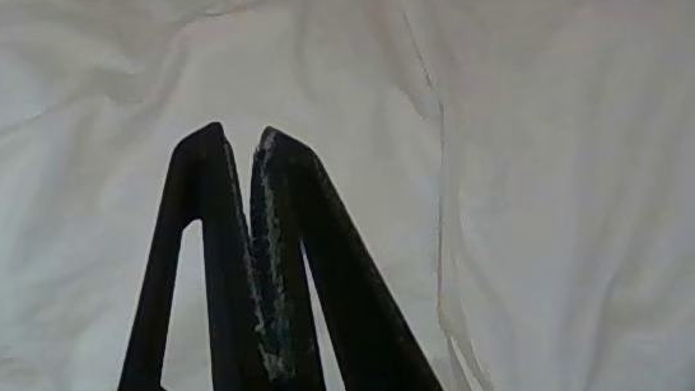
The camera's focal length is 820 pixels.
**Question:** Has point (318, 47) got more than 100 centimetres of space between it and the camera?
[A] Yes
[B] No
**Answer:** B

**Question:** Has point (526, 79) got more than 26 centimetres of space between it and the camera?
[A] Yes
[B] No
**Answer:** A

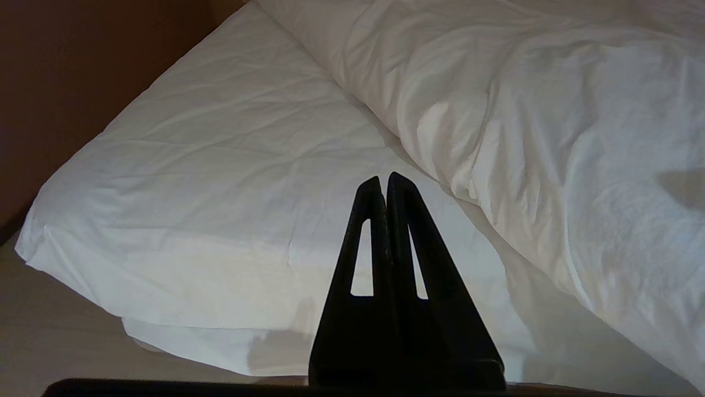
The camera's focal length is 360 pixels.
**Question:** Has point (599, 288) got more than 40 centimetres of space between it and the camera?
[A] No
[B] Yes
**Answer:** A

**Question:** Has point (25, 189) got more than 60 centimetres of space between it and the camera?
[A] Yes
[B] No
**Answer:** A

